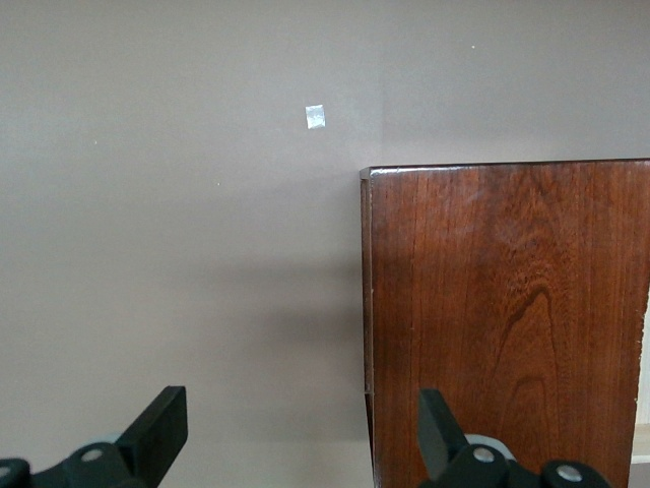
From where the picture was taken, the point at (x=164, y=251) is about 23 inches away.
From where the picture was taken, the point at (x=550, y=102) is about 21 inches away.
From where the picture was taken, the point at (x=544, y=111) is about 21 inches away.
